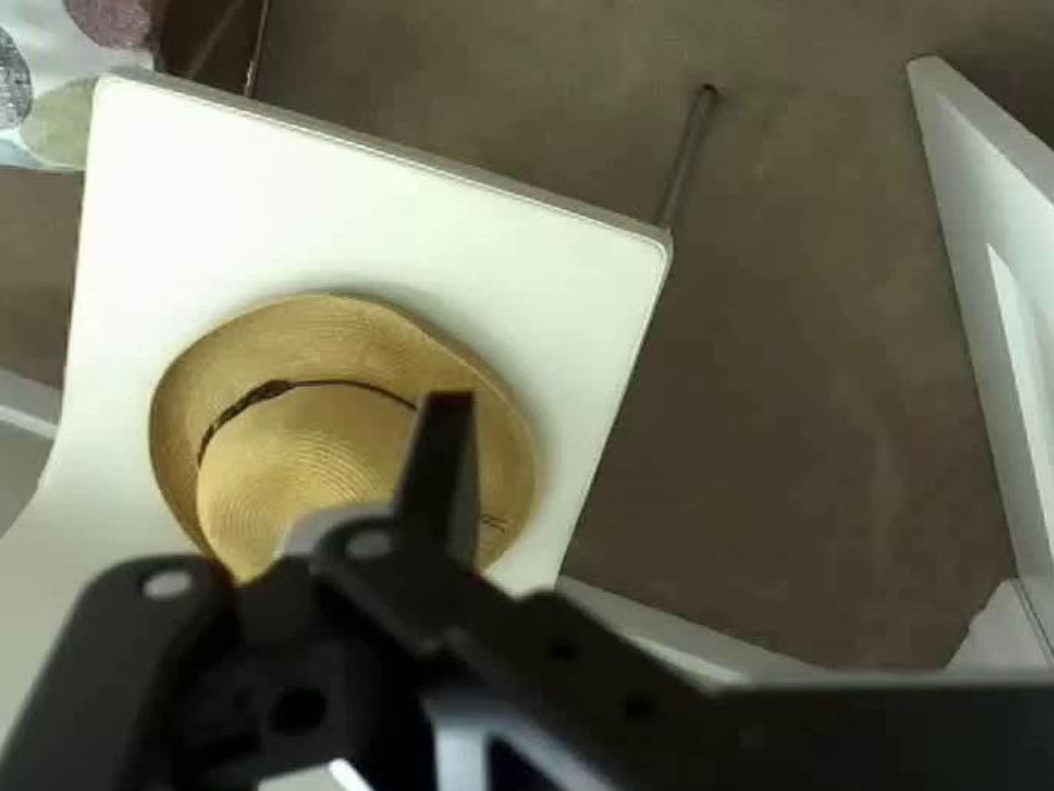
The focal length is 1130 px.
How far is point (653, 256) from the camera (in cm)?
80.7
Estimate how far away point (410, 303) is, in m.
0.843
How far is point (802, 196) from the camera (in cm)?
125.6
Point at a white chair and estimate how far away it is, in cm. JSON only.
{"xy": [320, 186], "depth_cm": 81.0}
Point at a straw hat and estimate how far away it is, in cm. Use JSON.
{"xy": [314, 463], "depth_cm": 79.4}
